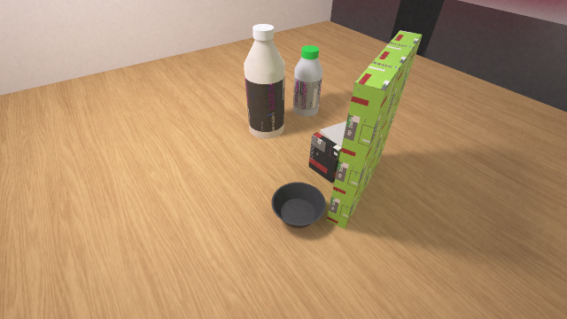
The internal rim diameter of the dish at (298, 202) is 6.5cm.
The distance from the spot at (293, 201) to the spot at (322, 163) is 7.2cm.
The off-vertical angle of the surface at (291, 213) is 90°.
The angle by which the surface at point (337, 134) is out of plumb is 90°.
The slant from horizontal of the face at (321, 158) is 90°.
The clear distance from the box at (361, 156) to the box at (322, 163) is 1.8cm.
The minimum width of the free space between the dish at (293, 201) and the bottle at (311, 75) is 19.7cm.
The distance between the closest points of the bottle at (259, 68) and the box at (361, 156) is 14.7cm.
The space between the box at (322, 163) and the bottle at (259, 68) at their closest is 9.1cm.
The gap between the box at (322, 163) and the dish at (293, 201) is 4.1cm.
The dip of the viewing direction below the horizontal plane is 43°.
